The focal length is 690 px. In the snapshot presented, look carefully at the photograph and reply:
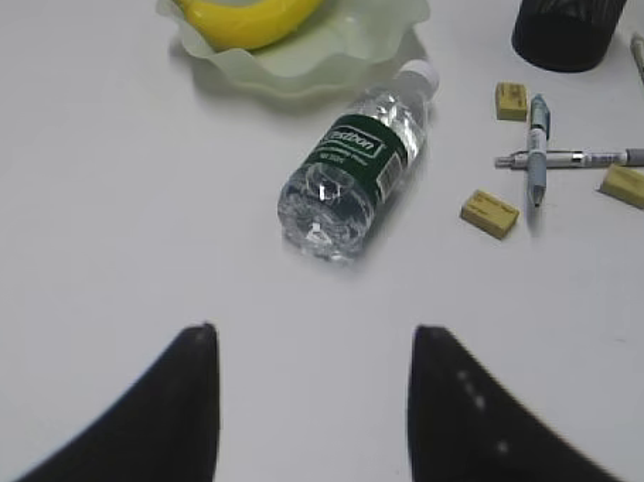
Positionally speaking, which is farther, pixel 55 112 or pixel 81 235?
pixel 55 112

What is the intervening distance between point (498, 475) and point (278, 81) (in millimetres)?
469

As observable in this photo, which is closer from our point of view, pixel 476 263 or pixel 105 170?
pixel 476 263

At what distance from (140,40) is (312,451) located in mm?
394

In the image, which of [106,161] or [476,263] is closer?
[476,263]

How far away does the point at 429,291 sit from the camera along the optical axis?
0.434 metres

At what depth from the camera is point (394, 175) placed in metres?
0.449

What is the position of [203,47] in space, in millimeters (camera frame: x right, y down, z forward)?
(-92, -150, 526)

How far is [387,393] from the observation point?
39.0cm

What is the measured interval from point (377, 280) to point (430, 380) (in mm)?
335

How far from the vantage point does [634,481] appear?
367 mm

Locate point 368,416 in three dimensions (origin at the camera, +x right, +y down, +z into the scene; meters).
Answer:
(0.025, 0.093, 0.382)

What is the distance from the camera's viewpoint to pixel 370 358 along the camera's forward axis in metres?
0.404

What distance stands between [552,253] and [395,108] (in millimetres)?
139

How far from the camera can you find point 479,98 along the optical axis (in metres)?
0.556

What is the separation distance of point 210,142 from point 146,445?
1.467 feet

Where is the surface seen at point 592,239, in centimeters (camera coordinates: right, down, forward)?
(17.7, -0.2, 46.6)

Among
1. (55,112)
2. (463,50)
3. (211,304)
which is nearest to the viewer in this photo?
(211,304)

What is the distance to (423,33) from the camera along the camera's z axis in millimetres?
613

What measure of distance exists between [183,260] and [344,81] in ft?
0.637

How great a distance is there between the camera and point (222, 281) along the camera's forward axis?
0.433 metres

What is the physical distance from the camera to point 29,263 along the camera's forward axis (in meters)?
0.438

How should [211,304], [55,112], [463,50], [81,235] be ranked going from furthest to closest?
[463,50]
[55,112]
[81,235]
[211,304]
